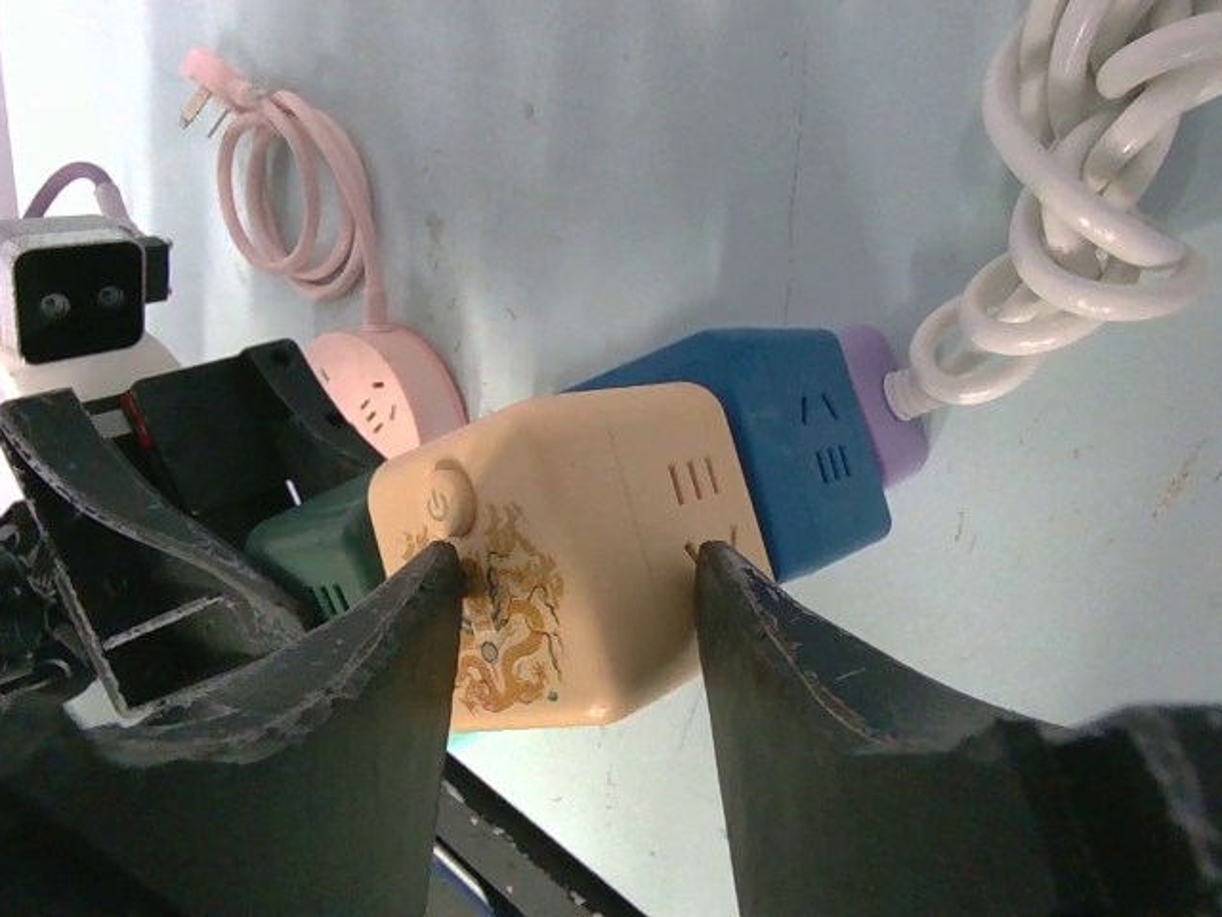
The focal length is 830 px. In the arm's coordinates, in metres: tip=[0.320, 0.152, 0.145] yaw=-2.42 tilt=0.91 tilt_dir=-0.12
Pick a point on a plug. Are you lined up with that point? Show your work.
Plug: at (577, 491)
Going straight down, the gripper lands at: (577, 558)
Offset right in the image ≈ 0.003 m
Offset up in the image ≈ 0.014 m
Image right, in the arm's axes = (cos(yaw), sin(yaw)) = (cos(-2.42), sin(-2.42)) = (-0.751, -0.661)
Image up, in the arm's axes = (-sin(yaw), cos(yaw)) = (0.661, -0.751)
Move = offset right × image right + offset up × image up = 0.003 × (-0.751, -0.661) + 0.014 × (0.661, -0.751) = (0.007, -0.012) m
Goal = tip + move = (0.320, 0.152) + (0.007, -0.012) = (0.327, 0.140) m
Distance to move = √(0.007² + (-0.012)²) = 0.014 m
Lined up (within 0.02 m)? 0.014 < 0.02, so yes
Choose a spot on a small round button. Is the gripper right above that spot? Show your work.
Small round button: at (447, 507)
Going straight down, the gripper lands at: (577, 558)
Offset right in the image ≈ -0.020 m
Offset up in the image ≈ 0.009 m
Image right, in the arm's axes = (cos(yaw), sin(yaw)) = (cos(-2.42), sin(-2.42)) = (-0.751, -0.661)
Image up, in the arm's axes = (-sin(yaw), cos(yaw)) = (0.661, -0.751)
Move = offset right × image right + offset up × image up = -0.020 × (-0.751, -0.661) + 0.009 × (0.661, -0.751) = (0.021, 0.006) m
Goal = tip + move = (0.320, 0.152) + (0.021, 0.006) = (0.341, 0.158) m
Distance to move = √(0.021² + 0.006²) = 0.022 m
Lined up (within 0.02 m)? 0.022 ≥ 0.02, so no
